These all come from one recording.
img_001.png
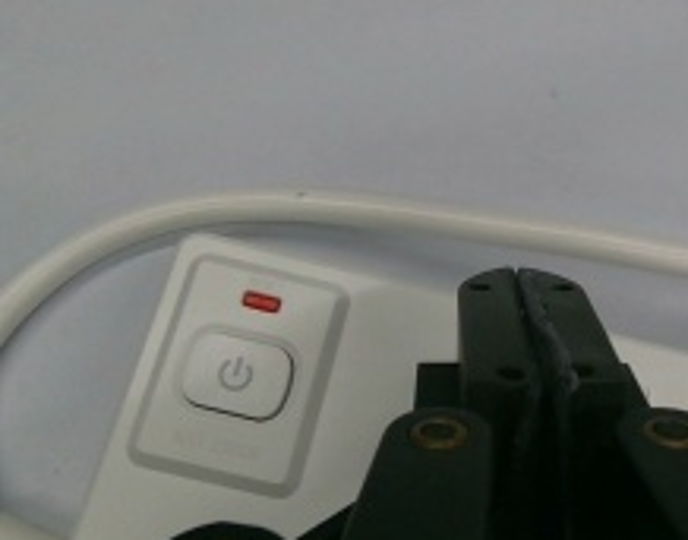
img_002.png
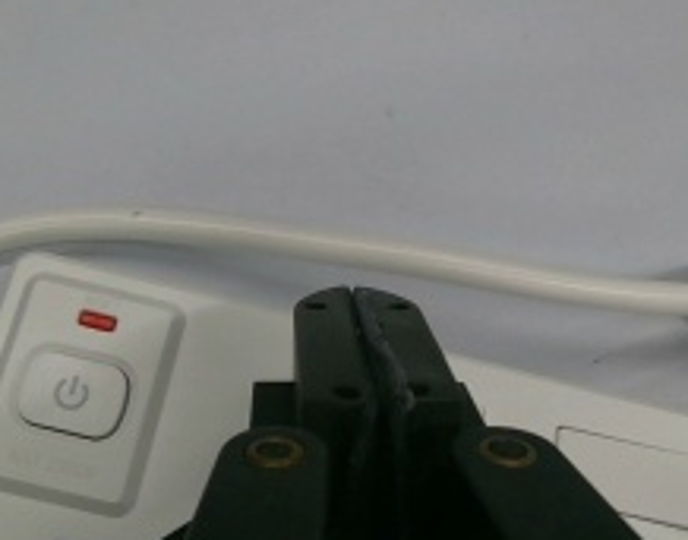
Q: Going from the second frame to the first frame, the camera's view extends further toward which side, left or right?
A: left
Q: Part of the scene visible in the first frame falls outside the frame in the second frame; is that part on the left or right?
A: left
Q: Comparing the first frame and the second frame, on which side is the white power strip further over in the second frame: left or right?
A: left
